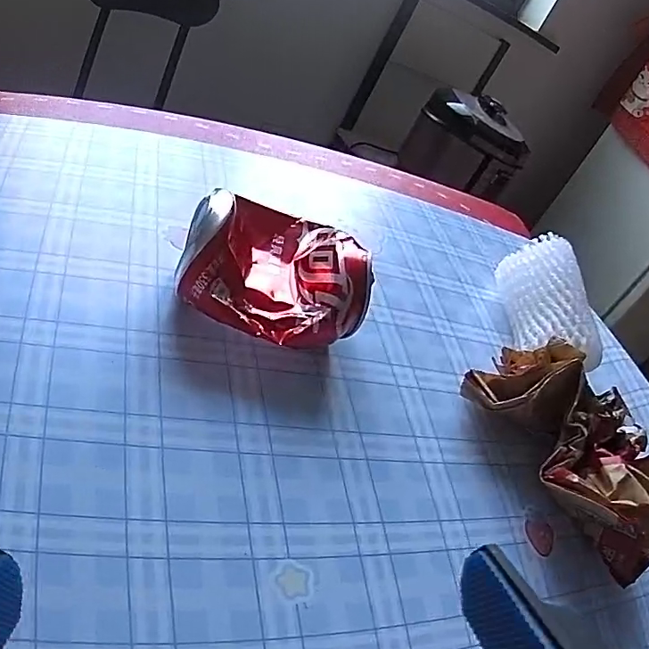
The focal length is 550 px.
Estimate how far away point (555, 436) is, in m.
0.33
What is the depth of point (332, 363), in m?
0.30
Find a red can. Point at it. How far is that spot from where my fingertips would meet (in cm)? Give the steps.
Where the fingertips would meet: pixel (244, 545), depth ≈ 13.1 cm
Red can: pixel (279, 270), depth ≈ 29.2 cm
Ahead = object depth − fingertip depth = 29.2 − 13.1 = 16.1 cm
Right of the fingertips ≈ 1.9 cm
Down from the fingertips ≈ -10.6 cm
Total distance = √(ahead² + right² + down²) = √(16.1² + 1.9² + (-10.6)²) = 19.4 cm
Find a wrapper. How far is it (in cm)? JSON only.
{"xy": [590, 454], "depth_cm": 28.0}
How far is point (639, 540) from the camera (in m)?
0.25
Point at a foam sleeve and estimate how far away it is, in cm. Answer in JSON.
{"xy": [547, 294], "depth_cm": 35.2}
